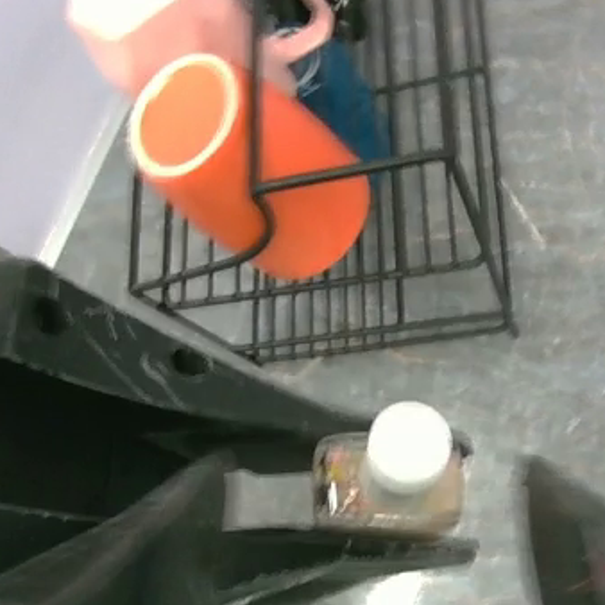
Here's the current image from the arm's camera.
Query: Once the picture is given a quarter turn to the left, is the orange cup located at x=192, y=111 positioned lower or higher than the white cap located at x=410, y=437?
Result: lower
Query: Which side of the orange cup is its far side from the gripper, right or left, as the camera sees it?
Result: left
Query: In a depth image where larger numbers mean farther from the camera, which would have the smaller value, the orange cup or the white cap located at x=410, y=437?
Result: the white cap
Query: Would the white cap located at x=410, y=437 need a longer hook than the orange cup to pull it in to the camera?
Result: no
